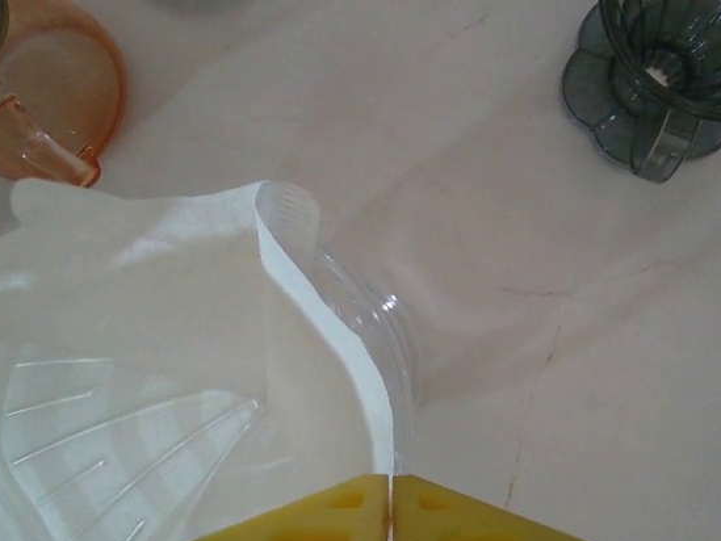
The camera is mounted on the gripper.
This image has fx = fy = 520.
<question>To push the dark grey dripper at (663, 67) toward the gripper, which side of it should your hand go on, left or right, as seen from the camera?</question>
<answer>Right.</answer>
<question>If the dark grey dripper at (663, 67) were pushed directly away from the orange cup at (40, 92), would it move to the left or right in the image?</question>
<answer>Right.</answer>
